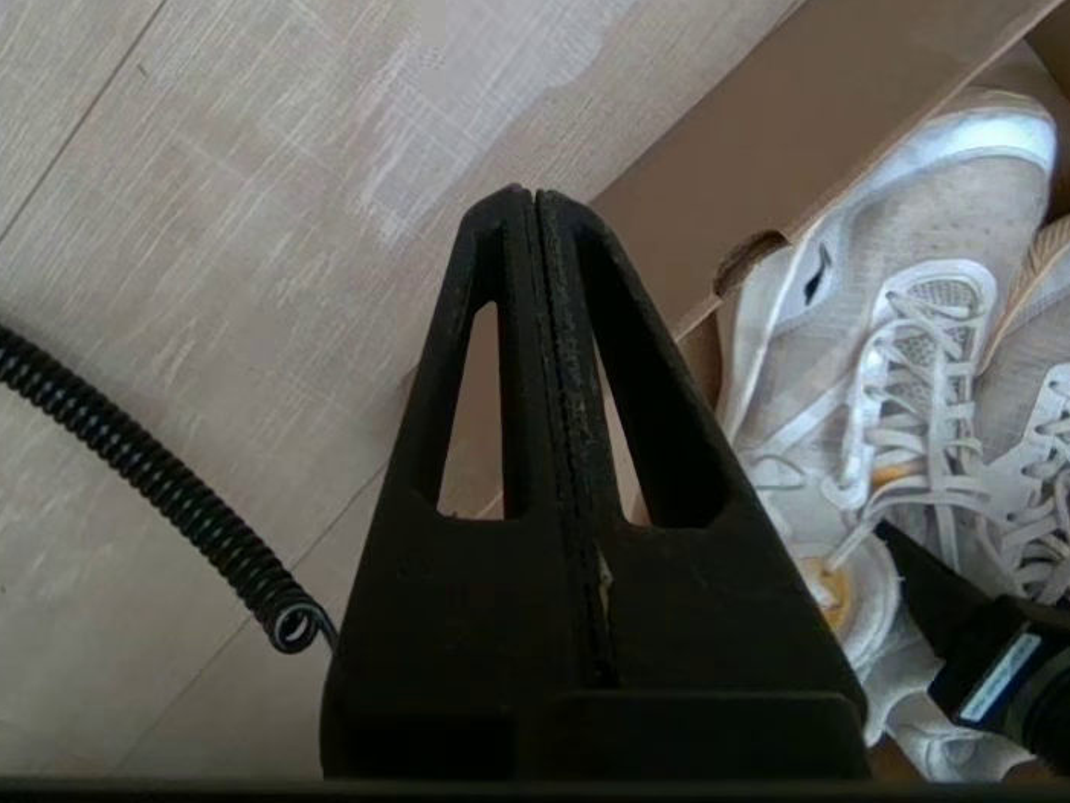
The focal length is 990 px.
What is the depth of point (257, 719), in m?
0.516
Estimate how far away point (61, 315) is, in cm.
41.9
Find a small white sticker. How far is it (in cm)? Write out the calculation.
Pixel: (1026, 640)
Edge pixels: (964, 724), (1032, 634)
Span in pixels = sqrt((1032 - 964)**2 + (724 - 634)**2) = 113 px
Physical span ~ 4.5 cm
Depth = focal length * physical span / span in pixels = 990 * 4.5 / 113 = 39.4 cm
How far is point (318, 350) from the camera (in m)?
0.443
